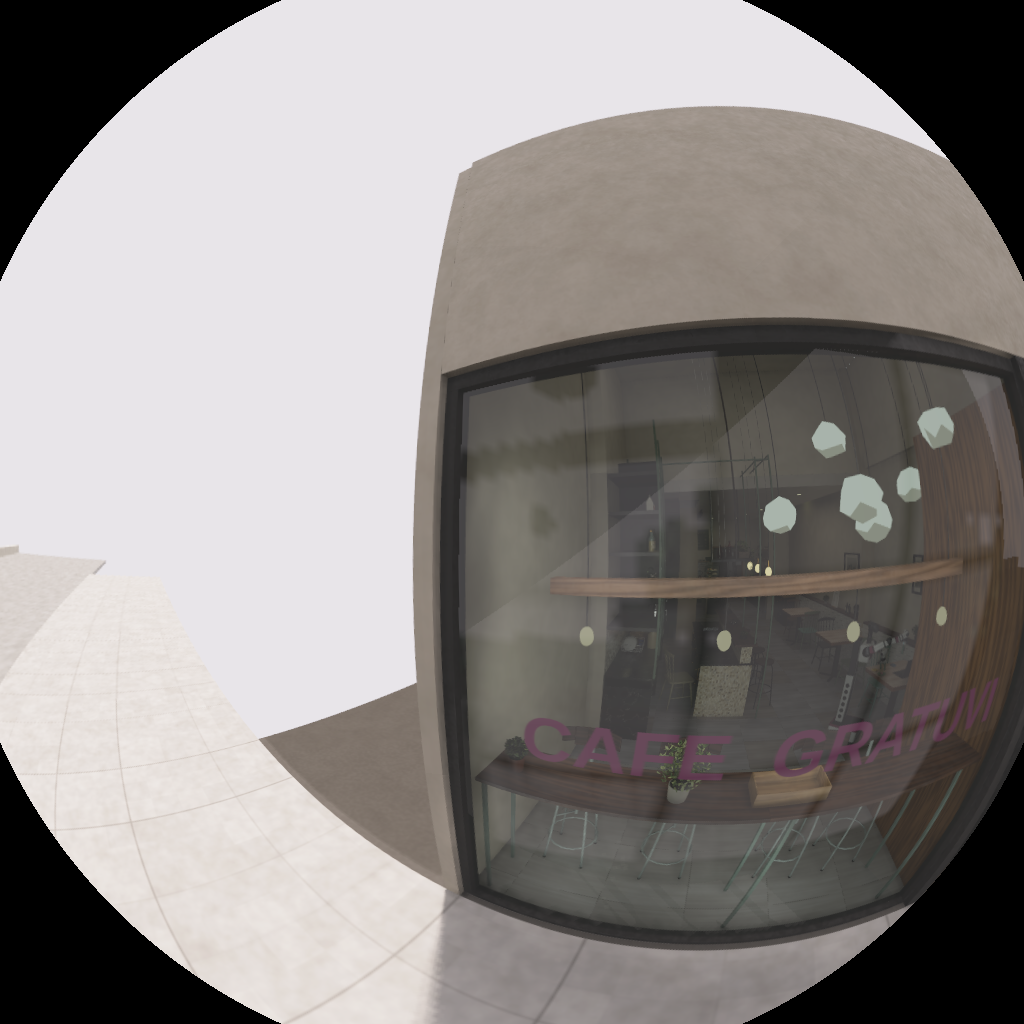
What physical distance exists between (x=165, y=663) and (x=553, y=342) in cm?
766.9

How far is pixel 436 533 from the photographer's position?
57.16 inches

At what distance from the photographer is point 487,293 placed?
1.43 meters

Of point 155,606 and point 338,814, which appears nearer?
point 338,814

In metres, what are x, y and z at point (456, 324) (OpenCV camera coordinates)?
(-0.276, -0.933, 1.493)

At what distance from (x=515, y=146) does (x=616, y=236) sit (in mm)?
1688

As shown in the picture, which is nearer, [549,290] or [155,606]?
[549,290]

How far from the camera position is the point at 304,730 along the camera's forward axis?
121.52 inches

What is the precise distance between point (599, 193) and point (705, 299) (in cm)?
94.5

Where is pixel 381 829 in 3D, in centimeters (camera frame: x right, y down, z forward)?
(-108.9, 265.1, 178.4)

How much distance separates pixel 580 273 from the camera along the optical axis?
120.4 cm

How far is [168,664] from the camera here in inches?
133.58

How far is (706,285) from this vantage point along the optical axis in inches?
37.45

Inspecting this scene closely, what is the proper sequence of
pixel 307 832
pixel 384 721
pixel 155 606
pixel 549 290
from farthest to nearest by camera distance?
1. pixel 155 606
2. pixel 384 721
3. pixel 307 832
4. pixel 549 290

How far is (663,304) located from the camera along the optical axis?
1.03 meters

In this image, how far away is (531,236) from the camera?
1.34 metres

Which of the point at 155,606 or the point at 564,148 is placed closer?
the point at 564,148

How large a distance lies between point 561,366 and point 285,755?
4.44 m

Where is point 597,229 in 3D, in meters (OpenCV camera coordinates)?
(0.405, -1.340, 1.177)

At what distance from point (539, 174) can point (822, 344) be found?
1.90 m

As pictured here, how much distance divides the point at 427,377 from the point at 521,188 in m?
1.44

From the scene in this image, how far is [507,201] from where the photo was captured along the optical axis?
4.777 feet

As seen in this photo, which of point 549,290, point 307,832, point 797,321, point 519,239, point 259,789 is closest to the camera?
point 797,321
